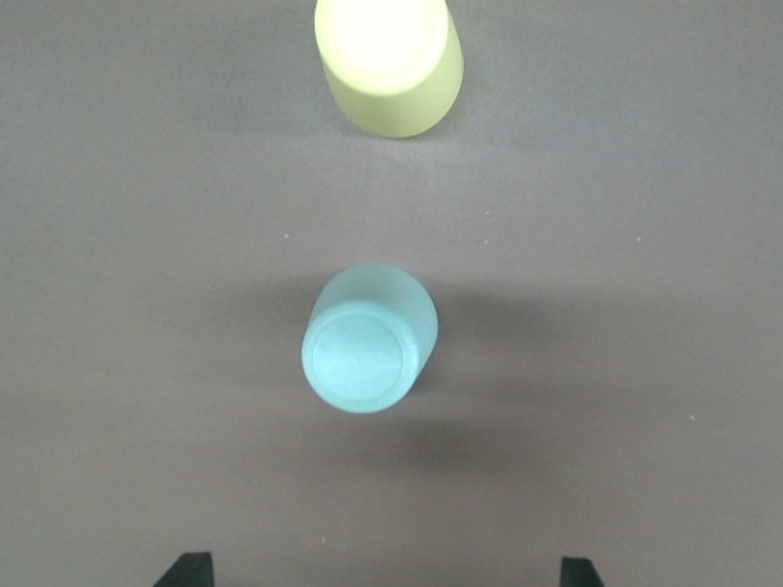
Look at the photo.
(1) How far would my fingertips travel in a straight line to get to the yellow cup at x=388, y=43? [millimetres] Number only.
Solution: 209
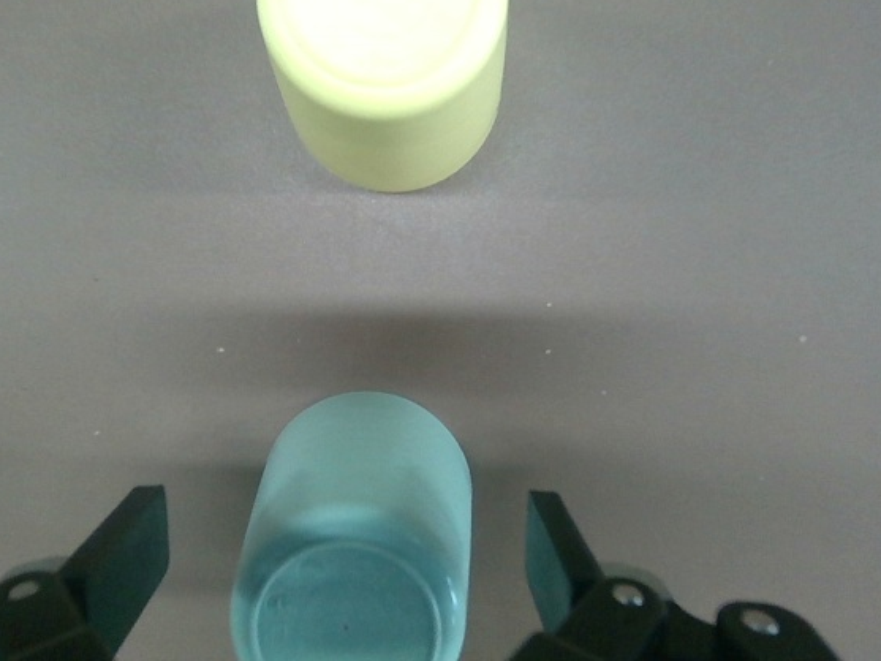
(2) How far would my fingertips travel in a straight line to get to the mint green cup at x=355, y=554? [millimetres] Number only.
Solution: 28
